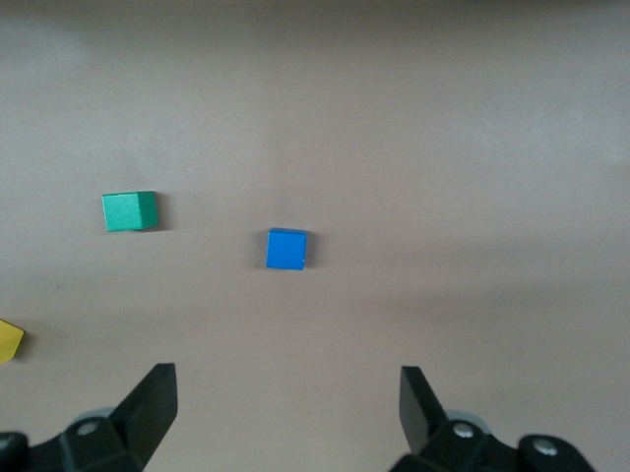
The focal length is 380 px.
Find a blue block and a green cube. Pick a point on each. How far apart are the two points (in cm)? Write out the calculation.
Blue block: at (287, 250), depth ~ 50.2 cm
Green cube: at (130, 210), depth ~ 50.0 cm
Difference in the image plane ~ 21.4 cm
Depth difference = 50.2 - 50.0 = 0.2 cm
Distance = sqrt(difference in the image plane**2 + depth difference**2) = sqrt(21.4**2 + 0.2**2) = 21.4 cm
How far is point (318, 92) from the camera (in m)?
0.525
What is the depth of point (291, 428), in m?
0.592
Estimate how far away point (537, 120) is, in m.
0.529
